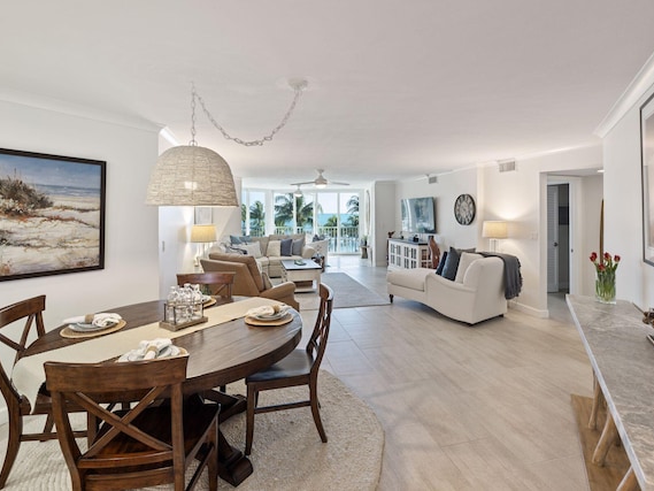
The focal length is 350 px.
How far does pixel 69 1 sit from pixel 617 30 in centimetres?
265

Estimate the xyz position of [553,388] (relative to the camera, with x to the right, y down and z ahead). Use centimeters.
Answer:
(188, 118, 287)

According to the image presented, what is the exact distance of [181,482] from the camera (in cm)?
138

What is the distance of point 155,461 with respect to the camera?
4.53 ft

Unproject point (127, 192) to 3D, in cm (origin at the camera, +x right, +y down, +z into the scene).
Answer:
(-185, -49, 336)

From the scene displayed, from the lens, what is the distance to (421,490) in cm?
184

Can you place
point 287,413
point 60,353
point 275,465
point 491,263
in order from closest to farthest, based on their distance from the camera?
point 60,353 → point 275,465 → point 287,413 → point 491,263

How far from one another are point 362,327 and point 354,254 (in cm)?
806

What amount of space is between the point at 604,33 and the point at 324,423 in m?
2.85

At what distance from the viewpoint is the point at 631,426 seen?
118cm

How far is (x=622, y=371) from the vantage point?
155 cm

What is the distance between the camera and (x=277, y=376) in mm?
2158

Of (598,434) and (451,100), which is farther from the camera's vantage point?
(451,100)

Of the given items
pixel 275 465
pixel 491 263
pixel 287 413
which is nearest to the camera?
pixel 275 465

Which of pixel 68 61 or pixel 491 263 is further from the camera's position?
pixel 491 263

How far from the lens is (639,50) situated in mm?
1971

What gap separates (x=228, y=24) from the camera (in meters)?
1.76

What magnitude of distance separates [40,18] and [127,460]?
2.04 metres

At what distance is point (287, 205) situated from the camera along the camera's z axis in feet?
39.2

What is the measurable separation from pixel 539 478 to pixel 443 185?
6240 mm

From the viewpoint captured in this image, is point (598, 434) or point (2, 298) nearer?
point (598, 434)

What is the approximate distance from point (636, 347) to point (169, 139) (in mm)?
4604

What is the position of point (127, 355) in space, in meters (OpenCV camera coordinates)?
(-0.88, 0.49, 1.59)
